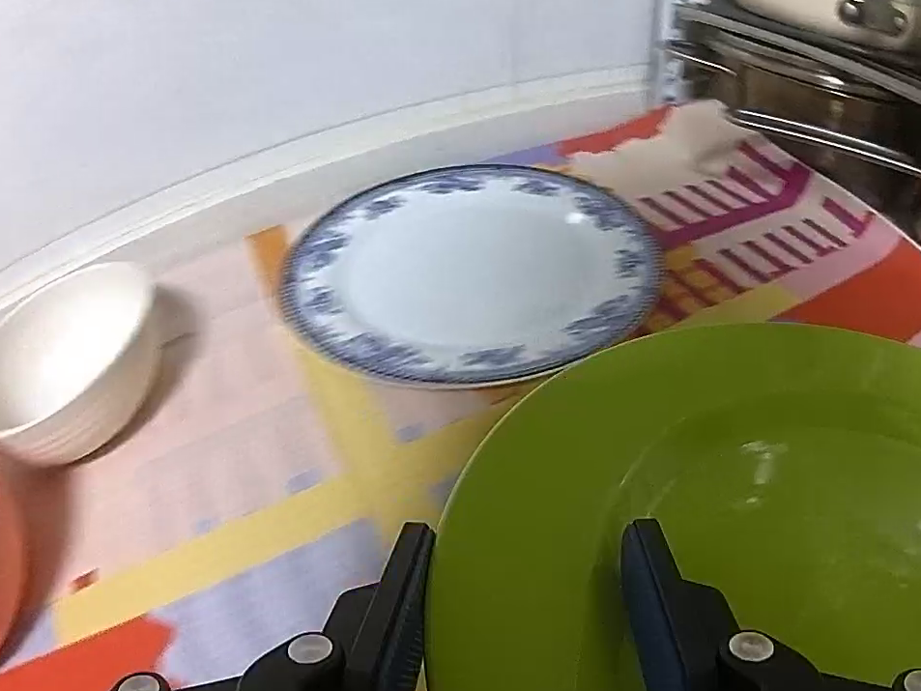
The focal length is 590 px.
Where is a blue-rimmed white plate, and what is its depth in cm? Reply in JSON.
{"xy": [470, 276], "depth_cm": 32.9}
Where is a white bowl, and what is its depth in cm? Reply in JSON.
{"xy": [54, 363], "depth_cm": 26.8}
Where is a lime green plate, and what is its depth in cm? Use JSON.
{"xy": [827, 561], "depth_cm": 13.2}
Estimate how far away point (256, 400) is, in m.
0.269
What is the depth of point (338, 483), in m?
0.235
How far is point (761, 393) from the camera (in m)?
0.157
